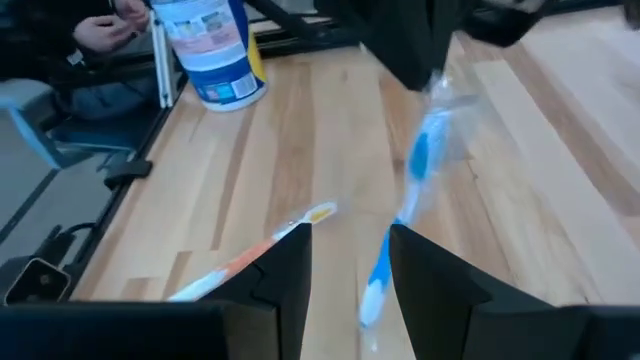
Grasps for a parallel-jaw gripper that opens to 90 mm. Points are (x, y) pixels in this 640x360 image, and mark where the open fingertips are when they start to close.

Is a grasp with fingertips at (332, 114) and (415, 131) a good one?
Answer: No

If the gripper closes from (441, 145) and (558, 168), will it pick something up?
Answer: No

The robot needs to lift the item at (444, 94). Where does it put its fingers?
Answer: [[421, 118], [441, 163]]

